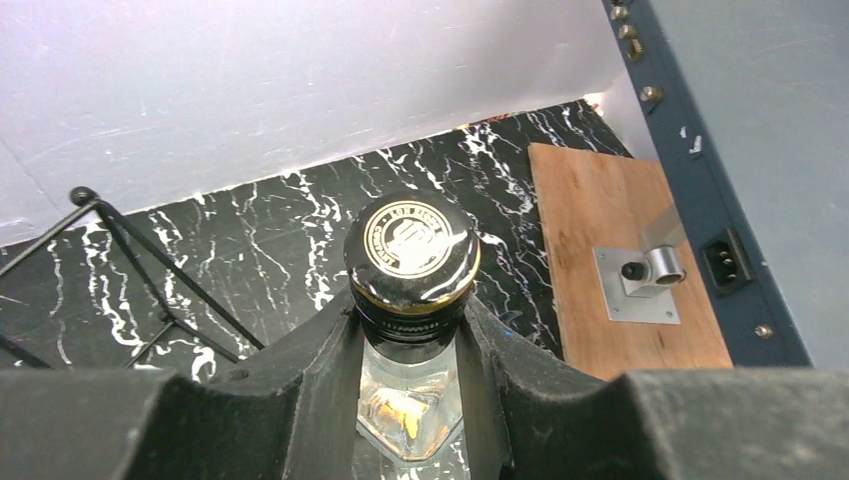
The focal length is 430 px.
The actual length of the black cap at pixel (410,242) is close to 4.7 cm.
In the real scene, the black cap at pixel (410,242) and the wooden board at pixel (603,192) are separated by 58.0 cm, point to point.
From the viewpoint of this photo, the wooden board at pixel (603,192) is 61.2 cm away.
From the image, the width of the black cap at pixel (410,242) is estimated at 3.0 cm.
